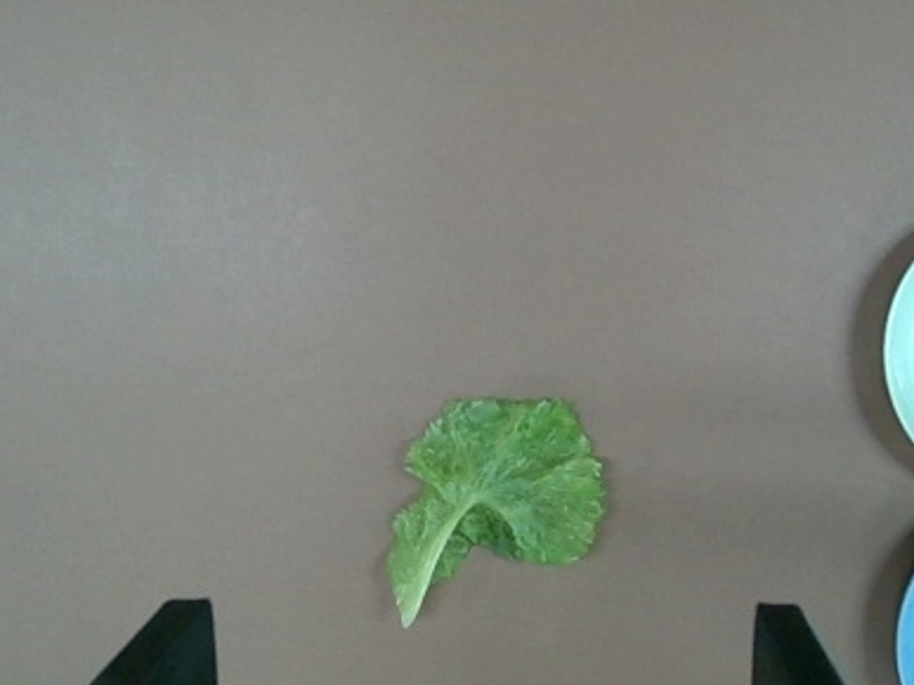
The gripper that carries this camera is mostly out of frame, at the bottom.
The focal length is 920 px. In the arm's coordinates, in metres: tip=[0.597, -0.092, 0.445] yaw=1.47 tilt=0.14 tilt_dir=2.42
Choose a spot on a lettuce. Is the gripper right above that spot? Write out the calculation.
Lettuce: pixel (511, 475)
Spot straight below the gripper: (473, 422)
Error right in the image ≈ 0.024 m
Error up in the image ≈ -0.036 m
Image right, in the arm's axes = (cos(yaw), sin(yaw)) = (cos(1.47), sin(1.47)) = (0.101, 0.995)
Image up, in the arm's axes = (-sin(yaw), cos(yaw)) = (-0.995, 0.101)
Move = error right · image right + error up · image up = 0.024 · (0.101, 0.995) + (-0.036) · (-0.995, 0.101) = (0.038, 0.020) m
New position = tip + move = (0.597, -0.092) + (0.038, 0.020) = (0.635, -0.072) m
Distance to move = √(0.038² + 0.020²) = 0.043 m
Lined up (within 0.02 m)? 0.043 ≥ 0.02, so no
